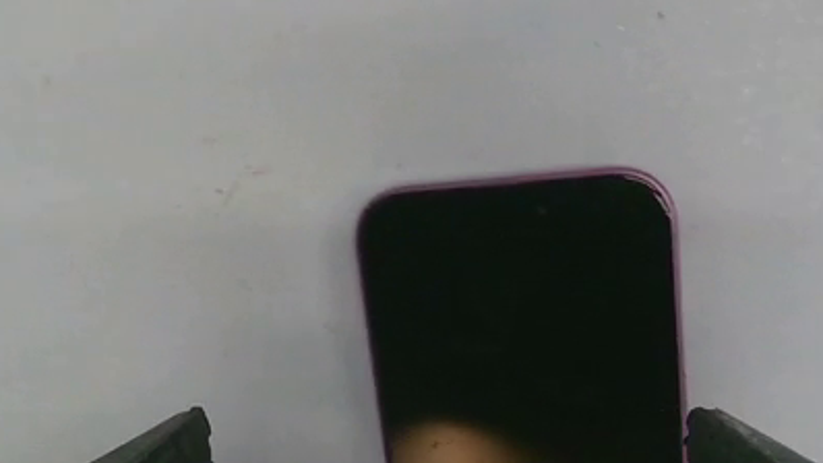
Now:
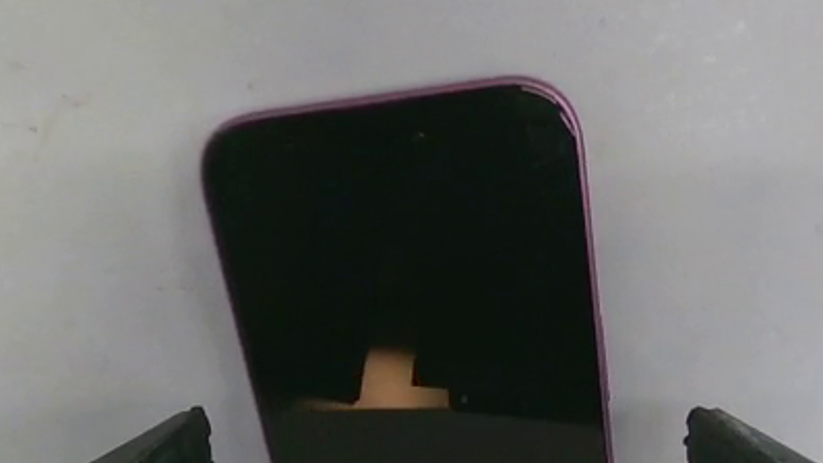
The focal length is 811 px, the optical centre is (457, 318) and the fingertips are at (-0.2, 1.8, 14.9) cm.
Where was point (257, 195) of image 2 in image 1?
[401, 255]
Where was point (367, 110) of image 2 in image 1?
[494, 189]
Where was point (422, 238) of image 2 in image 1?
[534, 297]
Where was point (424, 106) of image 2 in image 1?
[543, 188]
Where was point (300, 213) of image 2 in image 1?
[435, 272]
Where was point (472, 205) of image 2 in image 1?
[578, 271]
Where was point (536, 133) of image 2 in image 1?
[636, 213]
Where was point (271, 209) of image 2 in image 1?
[411, 267]
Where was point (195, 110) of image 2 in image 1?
[354, 183]
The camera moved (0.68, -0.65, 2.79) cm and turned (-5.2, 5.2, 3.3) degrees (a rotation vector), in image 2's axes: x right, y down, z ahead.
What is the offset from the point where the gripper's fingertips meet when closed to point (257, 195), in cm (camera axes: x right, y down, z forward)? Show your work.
Match in image 1: (401, 255)
Lens distortion: small
Corrected for the turn = (401, 255) rotated by (5.2, -5.2, -3.3) degrees = (320, 185)
Shift in x = 320 - 257 = 63 px
Pixels from centre = 320 - 457 = -137 px
Depth = (focal length * move right - pixels from centre * move ahead) / shift = (811 * 0.68 - (-137) * 2.79) / 63 = (551.48 - (-382.23)) / 63 = 933.71 / 63 = 14.8 cm
Right of the camera = (x - centre x) * depth / focal length = (257 - 457) * 14.8 / 811 = -3.6 cm
Down from the camera = (y - centre y) * depth / focal length = (195 - 318) * 14.8 / 811 = -2.2 cm
Offset = (right, down, depth) - fingertips = (-3.6, -2.2, 14.8) - (-0.2, 1.8, 14.9) = (-3.4, -4.0, -0.1) cm
Would the fingertips close on that exact spot? no
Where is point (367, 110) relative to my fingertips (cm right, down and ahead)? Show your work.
Match in image 1: (494, 189)
Lens distortion: small
Corrected for the turn = (494, 189) rotated by (5.2, -5.2, -3.3) degrees = (411, 112)
Shift in x = 411 - 367 = 44 px
Pixels from centre = 411 - 457 = -46 px
Depth = (focal length * move right - pixels from centre * move ahead) / shift = (811 * 0.68 - (-46) * 2.79) / 44 = (551.48 - (-128.34)) / 44 = 679.82 / 44 = 15.5 cm
Right of the camera = (x - centre x) * depth / focal length = (367 - 457) * 15.5 / 811 = -1.7 cm
Down from the camera = (y - centre y) * depth / focal length = (110 - 318) * 15.5 / 811 = -4.0 cm
Offset = (right, down, depth) - fingertips = (-1.7, -4.0, 15.5) - (-0.2, 1.8, 14.9) = (-1.5, -5.8, 0.6) cm
Would the fingertips close on that exact spot? no
